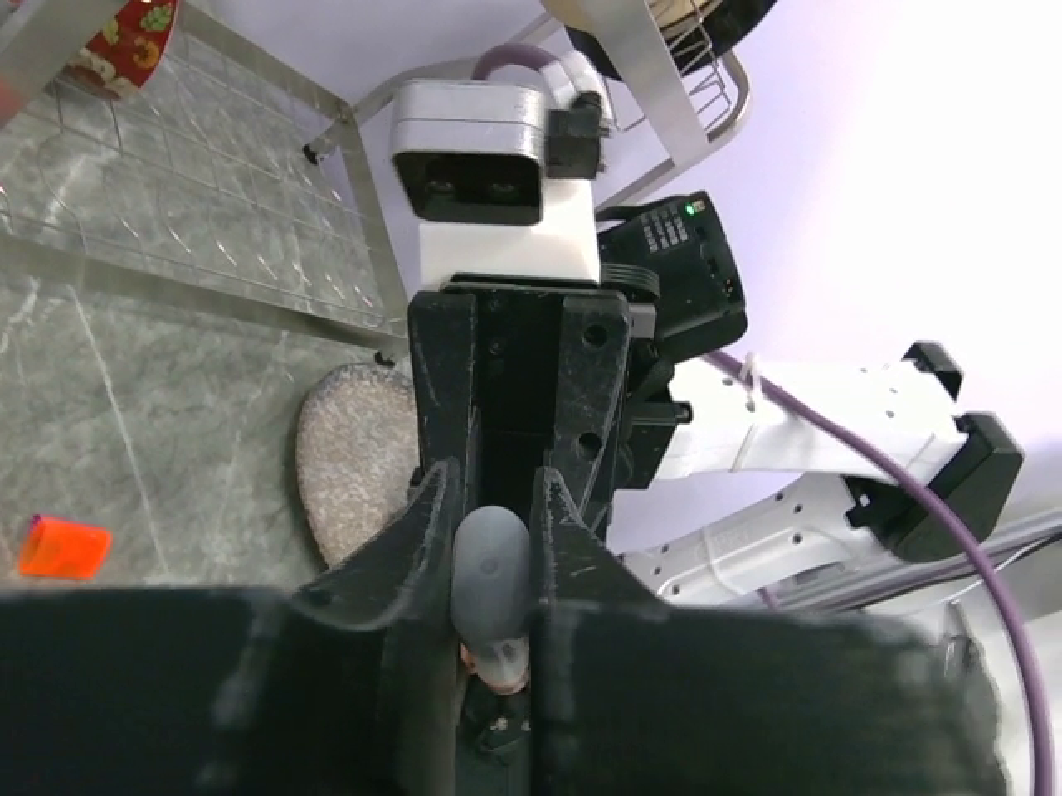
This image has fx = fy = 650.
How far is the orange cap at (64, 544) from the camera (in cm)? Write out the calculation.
Actual size ≈ 2.8 cm
Endpoints: (60, 578), (68, 521)
Size in the image = √((68 − 60)² + (578 − 521)²) = 58 px
Depth = focal length × actual size / size in the image = 650 × 2.8 / 58 = 31.4 cm
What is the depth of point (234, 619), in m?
0.04
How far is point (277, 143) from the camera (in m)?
0.68
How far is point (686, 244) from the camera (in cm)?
27.2
